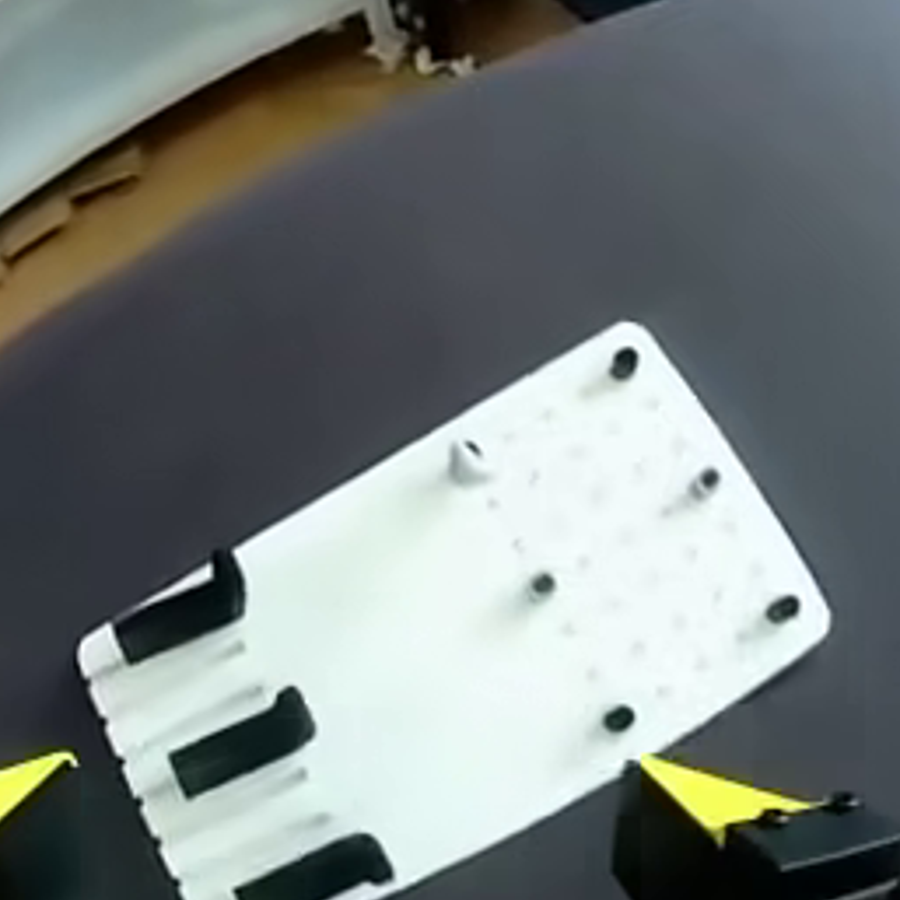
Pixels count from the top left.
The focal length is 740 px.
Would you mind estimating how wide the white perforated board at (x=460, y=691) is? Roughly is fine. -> The white perforated board at (x=460, y=691): about 16 cm.
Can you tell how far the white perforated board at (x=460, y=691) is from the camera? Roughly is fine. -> The white perforated board at (x=460, y=691) sits about 29 cm away.
